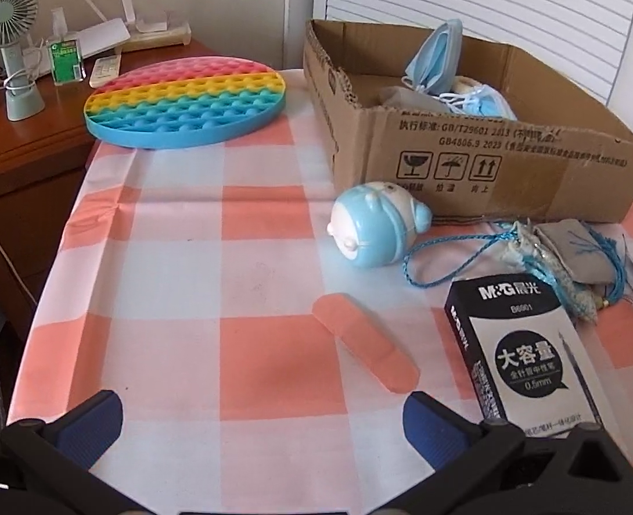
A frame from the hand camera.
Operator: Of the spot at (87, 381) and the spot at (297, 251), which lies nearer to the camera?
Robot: The spot at (87, 381).
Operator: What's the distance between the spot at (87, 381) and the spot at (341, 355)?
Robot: ~4.7 inches.
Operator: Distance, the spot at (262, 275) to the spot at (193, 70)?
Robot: ~11.8 inches.
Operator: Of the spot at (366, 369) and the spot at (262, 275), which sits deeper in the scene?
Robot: The spot at (262, 275).
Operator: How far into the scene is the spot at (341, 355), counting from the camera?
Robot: ~8.0 inches.
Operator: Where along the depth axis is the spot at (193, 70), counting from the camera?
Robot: ~16.6 inches.
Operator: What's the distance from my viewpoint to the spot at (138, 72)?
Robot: ~16.4 inches.
